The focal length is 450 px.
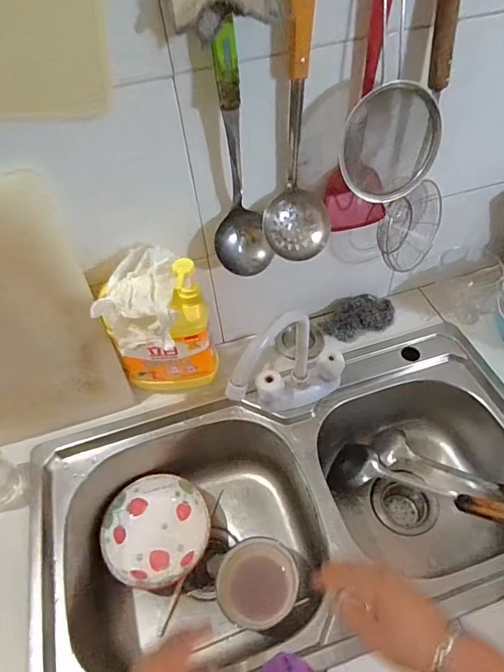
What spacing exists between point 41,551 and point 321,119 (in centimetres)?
67.9

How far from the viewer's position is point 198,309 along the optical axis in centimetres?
63.5

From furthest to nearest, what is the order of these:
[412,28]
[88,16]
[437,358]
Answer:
[437,358] > [412,28] > [88,16]

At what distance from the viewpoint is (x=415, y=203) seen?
0.703 metres

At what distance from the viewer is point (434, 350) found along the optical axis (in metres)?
0.760

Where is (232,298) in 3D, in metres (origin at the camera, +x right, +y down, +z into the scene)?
(-0.037, -0.071, 0.859)

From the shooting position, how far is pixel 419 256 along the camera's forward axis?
0.738 metres

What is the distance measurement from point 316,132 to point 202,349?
1.095 ft

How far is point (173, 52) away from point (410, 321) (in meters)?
0.575

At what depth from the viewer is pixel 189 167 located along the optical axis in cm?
55.6

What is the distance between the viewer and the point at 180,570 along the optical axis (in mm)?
709

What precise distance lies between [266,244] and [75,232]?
25.3cm

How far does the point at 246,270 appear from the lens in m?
0.638

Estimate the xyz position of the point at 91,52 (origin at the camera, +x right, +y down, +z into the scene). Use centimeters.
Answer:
(-15.9, -28.2, 44.2)

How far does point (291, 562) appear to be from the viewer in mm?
669

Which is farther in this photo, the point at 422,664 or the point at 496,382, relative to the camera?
the point at 496,382

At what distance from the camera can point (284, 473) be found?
77.6 cm

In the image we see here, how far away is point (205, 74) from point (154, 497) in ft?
2.157

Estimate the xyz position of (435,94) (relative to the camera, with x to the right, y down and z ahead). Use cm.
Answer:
(22.2, -29.2, 53.9)

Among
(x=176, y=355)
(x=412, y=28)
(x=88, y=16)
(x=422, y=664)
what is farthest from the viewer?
(x=176, y=355)

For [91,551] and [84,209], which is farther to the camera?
[91,551]

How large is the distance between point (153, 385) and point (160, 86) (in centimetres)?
43.3
